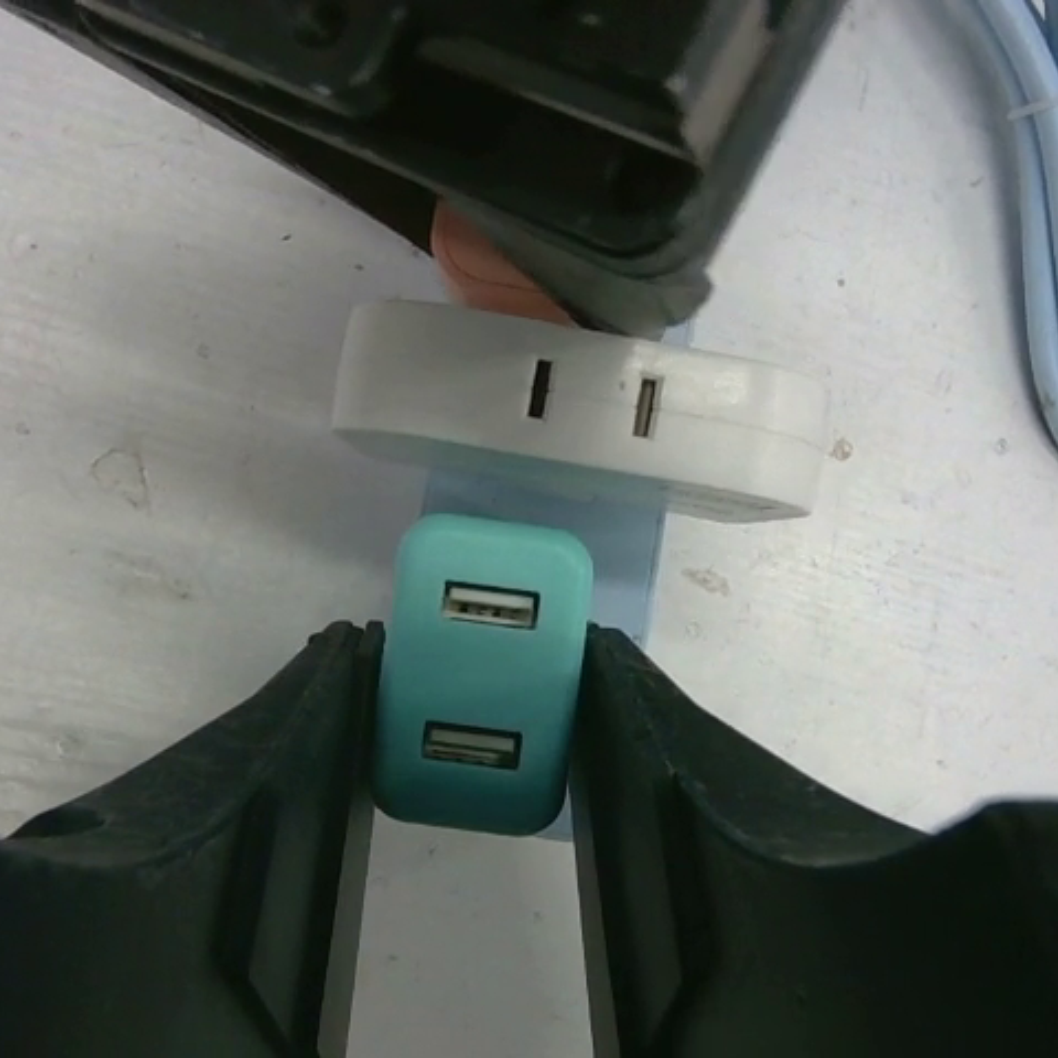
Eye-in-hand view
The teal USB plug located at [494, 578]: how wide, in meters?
~0.026 m
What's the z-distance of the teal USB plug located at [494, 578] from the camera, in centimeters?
~12.7 cm
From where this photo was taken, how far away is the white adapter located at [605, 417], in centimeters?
~12.7 cm
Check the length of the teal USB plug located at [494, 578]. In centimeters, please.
~4.2 cm
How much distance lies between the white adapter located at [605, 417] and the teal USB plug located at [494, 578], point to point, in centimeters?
~2.6 cm
